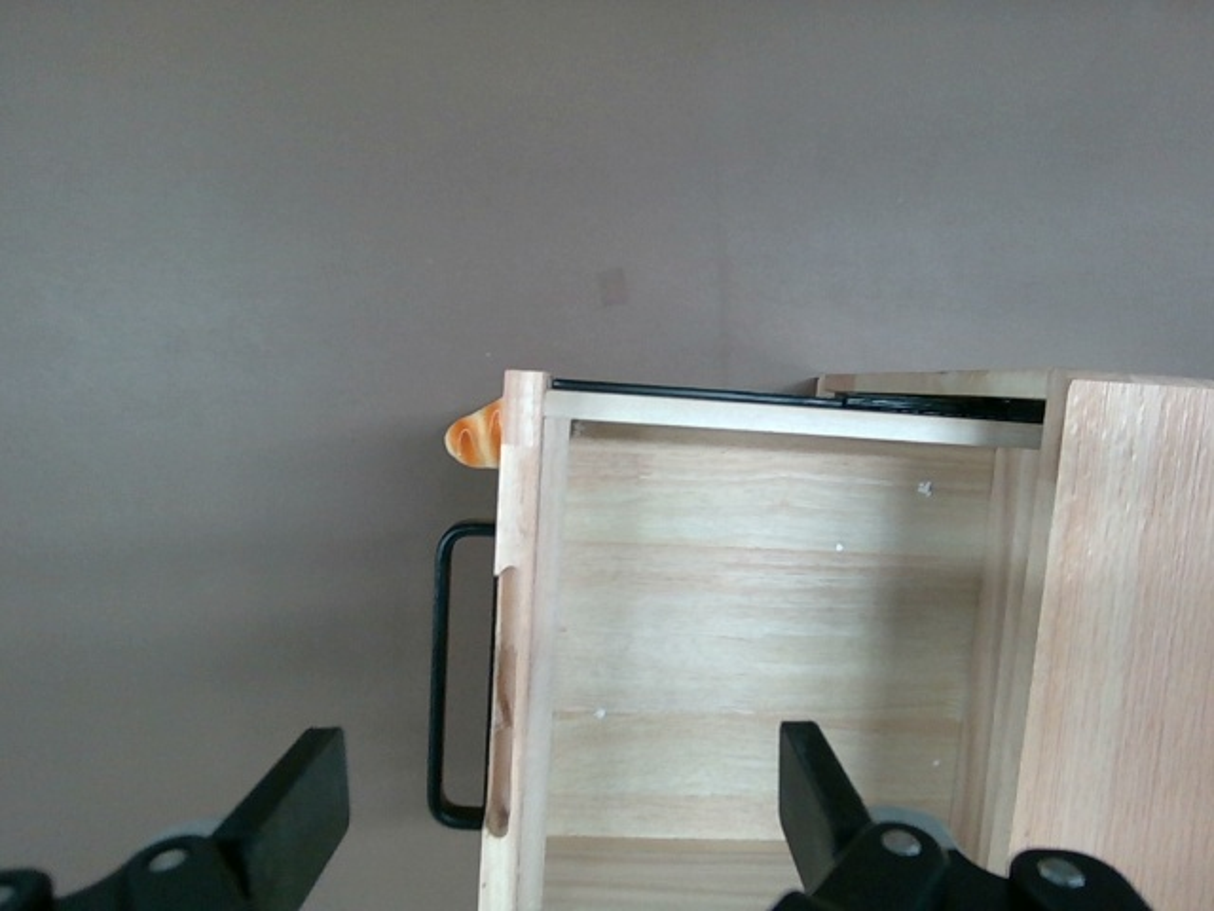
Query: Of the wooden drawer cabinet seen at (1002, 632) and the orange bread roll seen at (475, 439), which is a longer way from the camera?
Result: orange bread roll
